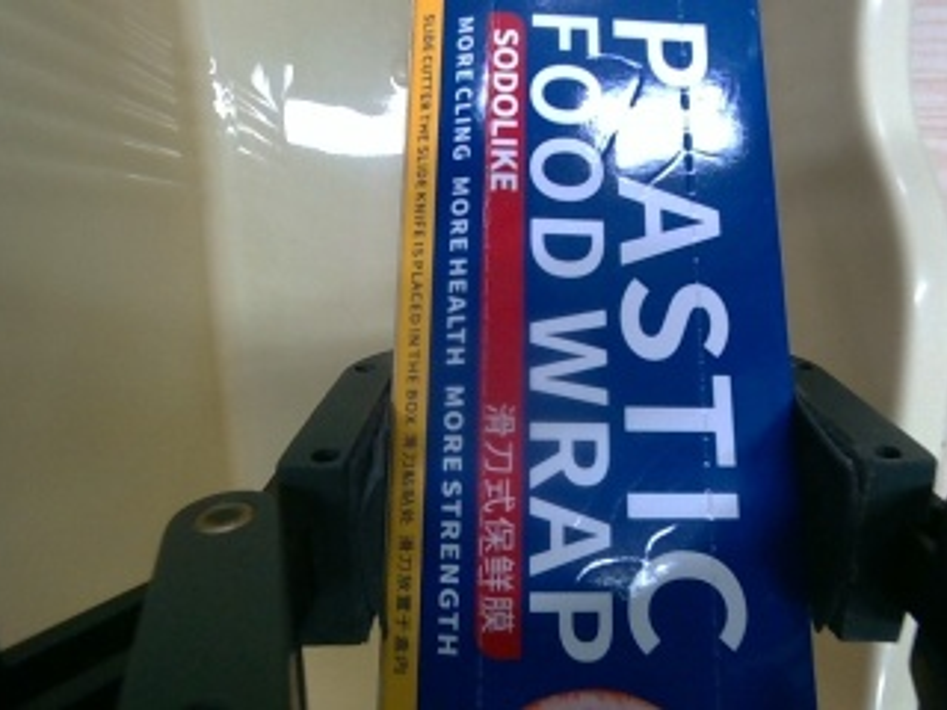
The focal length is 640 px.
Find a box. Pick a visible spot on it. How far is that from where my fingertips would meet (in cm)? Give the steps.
Where the fingertips would meet: at (569, 398), depth ≈ 11.4 cm
Box: at (596, 513), depth ≈ 8.1 cm
Forward = object depth - fingertip depth = 8.1 - 11.4 = -3.3 cm
Right of the fingertips ≈ 0.1 cm
Down from the fingertips ≈ 1.3 cm
Total distance = sqrt(forward^2 + right^2 + down^2) = sqrt((-3.3)^2 + 0.1^2 + 1.3^2) = 3.5 cm
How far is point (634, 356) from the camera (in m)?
0.086
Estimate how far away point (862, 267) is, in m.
0.110
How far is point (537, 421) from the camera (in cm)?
8.3
